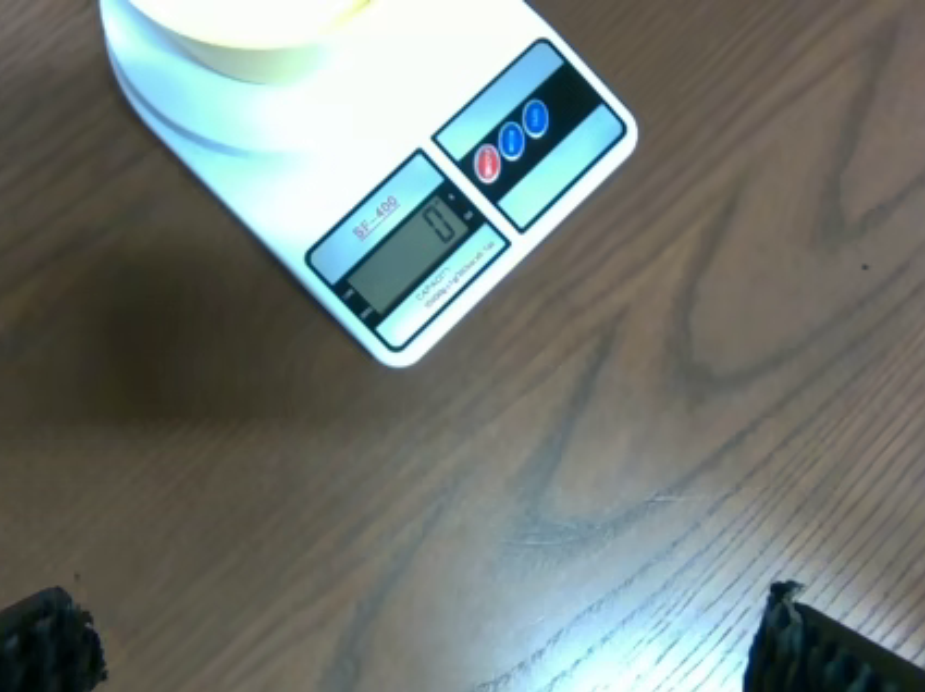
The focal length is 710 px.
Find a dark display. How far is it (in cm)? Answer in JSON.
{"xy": [434, 229], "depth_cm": 29.1}
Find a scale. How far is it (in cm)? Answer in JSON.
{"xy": [405, 164], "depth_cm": 29.0}
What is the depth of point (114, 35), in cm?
28.2
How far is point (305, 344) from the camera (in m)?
0.302
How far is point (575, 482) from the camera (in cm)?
29.7
